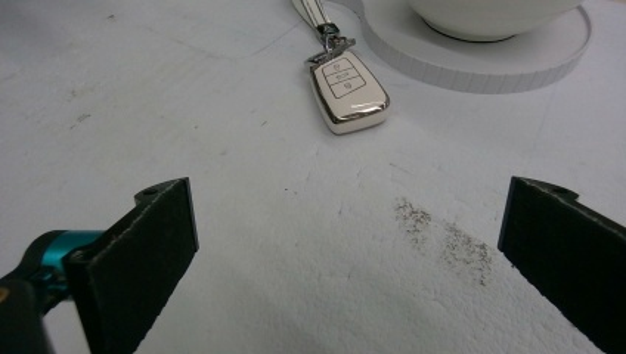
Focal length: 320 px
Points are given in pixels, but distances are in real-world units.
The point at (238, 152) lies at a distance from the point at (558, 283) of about 16.1 centimeters.
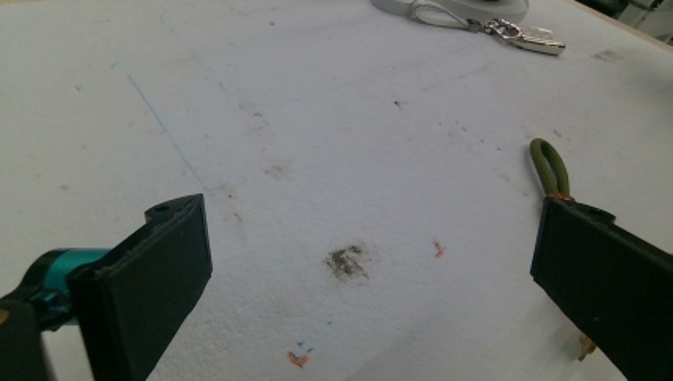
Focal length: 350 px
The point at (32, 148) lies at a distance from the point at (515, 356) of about 28.3 centimeters.
